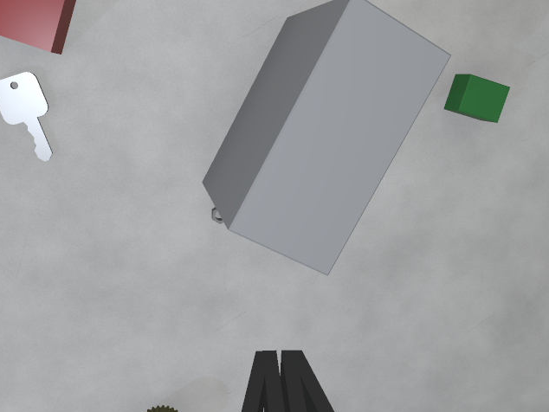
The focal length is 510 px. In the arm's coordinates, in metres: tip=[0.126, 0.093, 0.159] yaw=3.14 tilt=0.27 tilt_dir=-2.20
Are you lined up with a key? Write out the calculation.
Key: at (24, 106)
Where the gripper would land: (189, 174)
Offset right in the picture ≈ -0.088 m
Offset up in the picture ≈ 0.041 m
Picture right, in the arm's axes = (cos(yaw), sin(yaw)) = (cos(3.14), sin(3.14)) = (-1.000, 0.002)
Picture up, in the arm's axes = (-sin(yaw), cos(yaw)) = (-0.002, -1.000)
Move = offset right × picture right + offset up × picture up = -0.088 × (-1.000, 0.002) + 0.041 × (-0.002, -1.000) = (0.088, -0.041) m
Goal = tip + move = (0.126, 0.093) + (0.088, -0.041) = (0.214, 0.052) m
Distance to move = √(0.088² + (-0.041)²) = 0.097 m
Lined up (within 0.02 m)? 0.097 ≥ 0.02, so no
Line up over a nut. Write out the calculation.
Nut: at (214, 216)
Where the gripper would land: (189, 174)
Offset right in the picture ≈ 0.014 m
Offset up in the picture ≈ -0.026 m
Picture right, in the arm's axes = (cos(yaw), sin(yaw)) = (cos(3.14), sin(3.14)) = (-1.000, 0.002)
Picture up, in the arm's axes = (-sin(yaw), cos(yaw)) = (-0.002, -1.000)
Move = offset right × picture right + offset up × picture up = 0.014 × (-1.000, 0.002) + (-0.026) × (-0.002, -1.000) = (-0.014, 0.026) m
Goal = tip + move = (0.126, 0.093) + (-0.014, 0.026) = (0.112, 0.119) m
Distance to move = √((-0.014)² + 0.026²) = 0.030 m
Lined up before the move (within 0.02 m)? 0.030 ≥ 0.02, so no
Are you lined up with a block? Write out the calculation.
Block: at (27, 5)
Where the gripper would land: (189, 174)
Offset right in the picture ≈ -0.076 m
Offset up in the picture ≈ 0.090 m
Picture right, in the arm's axes = (cos(yaw), sin(yaw)) = (cos(3.14), sin(3.14)) = (-1.000, 0.002)
Picture up, in the arm's axes = (-sin(yaw), cos(yaw)) = (-0.002, -1.000)
Move = offset right × picture right + offset up × picture up = -0.076 × (-1.000, 0.002) + 0.090 × (-0.002, -1.000) = (0.076, -0.090) m
Goal = tip + move = (0.126, 0.093) + (0.076, -0.090) = (0.202, 0.003) m
Distance to move = √(0.076² + (-0.090)²) = 0.118 m
Lined up (within 0.02 m)? 0.118 ≥ 0.02, so no
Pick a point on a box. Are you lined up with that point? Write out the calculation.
Box: at (321, 128)
Where the gripper would land: (189, 174)
Offset right in the picture ≈ 0.047 m
Offset up in the picture ≈ 0.036 m
Picture right, in the arm's axes = (cos(yaw), sin(yaw)) = (cos(3.14), sin(3.14)) = (-1.000, 0.002)
Picture up, in the arm's axes = (-sin(yaw), cos(yaw)) = (-0.002, -1.000)
Move = offset right × picture right + offset up × picture up = 0.047 × (-1.000, 0.002) + 0.036 × (-0.002, -1.000) = (-0.047, -0.036) m
Goal = tip + move = (0.126, 0.093) + (-0.047, -0.036) = (0.079, 0.057) m
Distance to move = √((-0.047)² + (-0.036)²) = 0.059 m
Lined up (within 0.02 m)? 0.059 ≥ 0.02, so no
